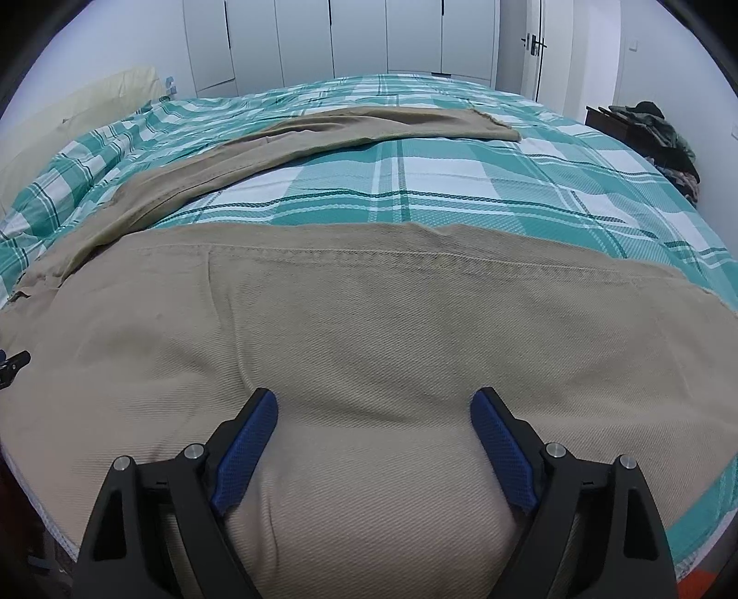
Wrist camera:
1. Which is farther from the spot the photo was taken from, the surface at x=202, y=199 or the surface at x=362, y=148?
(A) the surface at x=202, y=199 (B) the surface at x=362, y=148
B
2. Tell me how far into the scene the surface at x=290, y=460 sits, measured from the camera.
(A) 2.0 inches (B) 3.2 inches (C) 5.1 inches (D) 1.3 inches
B
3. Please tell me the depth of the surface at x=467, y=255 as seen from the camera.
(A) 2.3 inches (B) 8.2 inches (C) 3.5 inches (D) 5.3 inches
D
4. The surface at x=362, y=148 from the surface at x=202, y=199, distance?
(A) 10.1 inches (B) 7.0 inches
B
